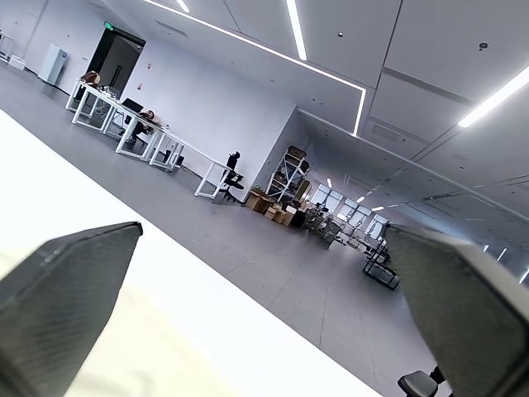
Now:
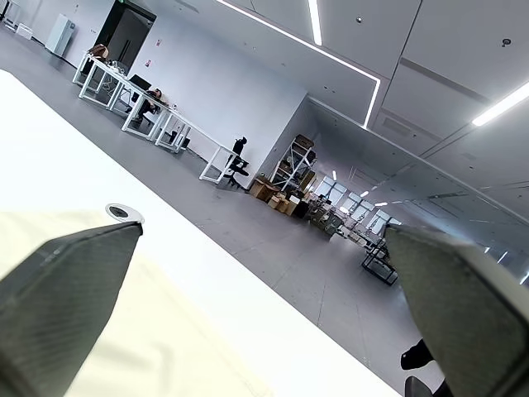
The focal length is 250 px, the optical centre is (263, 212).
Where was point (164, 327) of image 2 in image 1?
[145, 354]
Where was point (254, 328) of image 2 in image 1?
[240, 348]
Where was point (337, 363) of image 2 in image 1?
[326, 377]
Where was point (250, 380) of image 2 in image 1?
out of view
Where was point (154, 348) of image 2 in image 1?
[135, 376]
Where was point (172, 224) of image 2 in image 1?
[159, 248]
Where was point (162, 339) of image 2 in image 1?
[143, 367]
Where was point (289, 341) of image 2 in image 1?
[276, 358]
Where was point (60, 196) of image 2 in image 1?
[46, 230]
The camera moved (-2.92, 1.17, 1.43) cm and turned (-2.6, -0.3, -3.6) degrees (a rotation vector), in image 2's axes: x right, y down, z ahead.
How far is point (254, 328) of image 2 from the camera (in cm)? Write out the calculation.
Match in image 1: (240, 348)
Lens distortion: small
Corrected for the turn = (240, 348) rotated by (2.6, 0.3, 3.6) degrees = (234, 332)
Parallax in x = 234 − 254 = -20 px
Pixels from centre = 234 − 263 = -29 px
Depth = (focal length × move right − pixels from centre × move ahead) / parallax = (250 × (-2.92) − (-29) × 1.43) / (-20) = (-730 − (-41.47)) / (-20) = -688.53 / (-20) = 34.4 cm
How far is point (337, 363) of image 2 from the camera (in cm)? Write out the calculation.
Match in image 1: (326, 377)
Lens distortion: small
Corrected for the turn = (326, 377) rotated by (2.6, 0.3, 3.6) degrees = (316, 365)
Parallax in x = 316 − 337 = -21 px
Pixels from centre = 316 − 263 = 53 px
Depth = (focal length × move right − pixels from centre × move ahead) / parallax = (250 × (-2.92) − 53 × 1.43) / (-21) = (-730 − 75.79) / (-21) = -805.79 / (-21) = 38.4 cm
